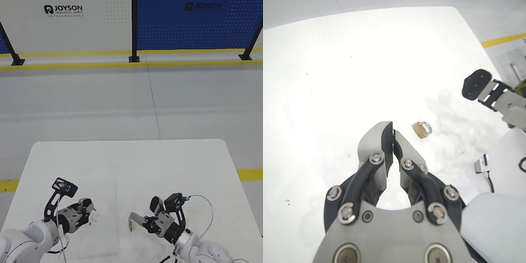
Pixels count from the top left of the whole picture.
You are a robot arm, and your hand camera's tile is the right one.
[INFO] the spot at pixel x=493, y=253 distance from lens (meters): 0.18
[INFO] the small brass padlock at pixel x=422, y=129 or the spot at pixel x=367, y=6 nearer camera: small brass padlock at pixel x=422, y=129
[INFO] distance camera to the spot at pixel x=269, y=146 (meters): 0.24
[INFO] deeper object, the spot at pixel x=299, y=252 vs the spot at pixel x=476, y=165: spot at pixel x=476, y=165
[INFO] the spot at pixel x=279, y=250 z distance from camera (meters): 0.21
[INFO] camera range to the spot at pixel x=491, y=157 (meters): 1.16
